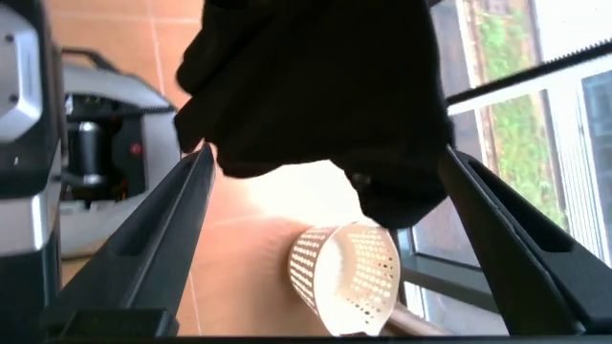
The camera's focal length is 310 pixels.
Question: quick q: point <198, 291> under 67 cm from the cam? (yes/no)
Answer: No

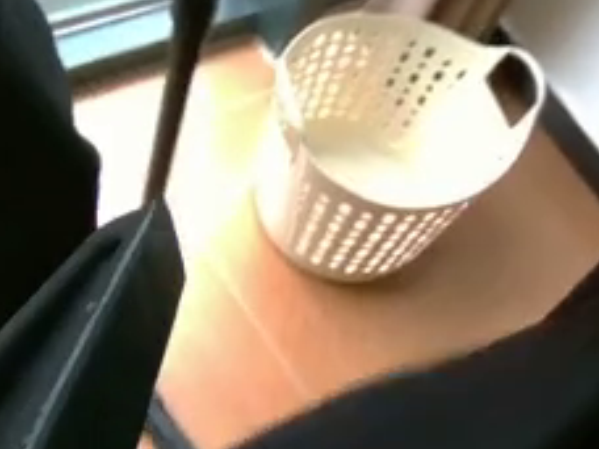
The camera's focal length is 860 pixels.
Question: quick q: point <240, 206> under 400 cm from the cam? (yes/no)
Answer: Yes

